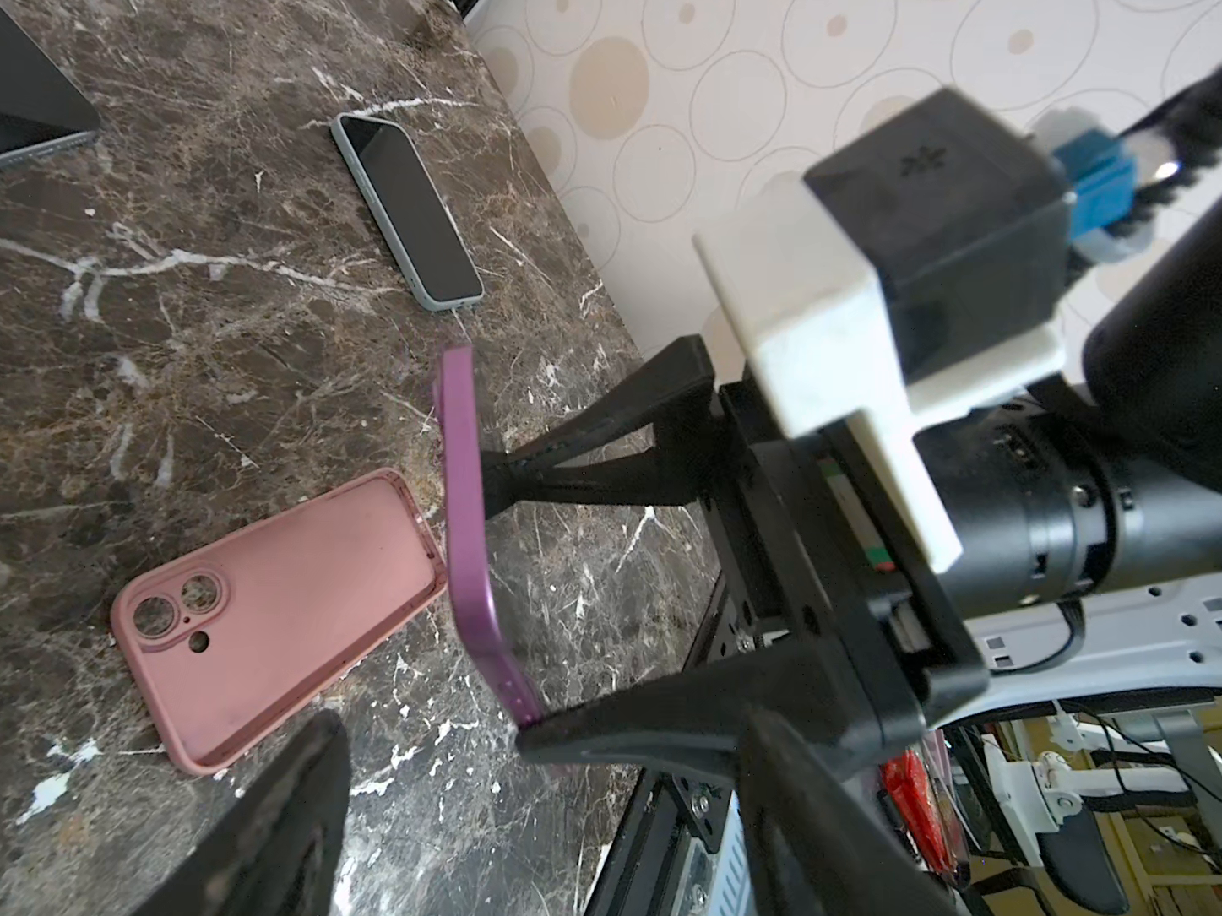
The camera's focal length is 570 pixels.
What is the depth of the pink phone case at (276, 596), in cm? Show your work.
Real size: about 7.6 cm
Opposite edges: (245, 528), (320, 690)
Size in pixels = sqrt((320 - 245)^2 + (690 - 528)^2) = 179 px
Depth = focal length * real size / size in pixels = 570 * 7.6 / 179 = 24.2 cm
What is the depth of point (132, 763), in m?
0.198
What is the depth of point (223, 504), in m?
0.256
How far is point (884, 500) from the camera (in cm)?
13.8
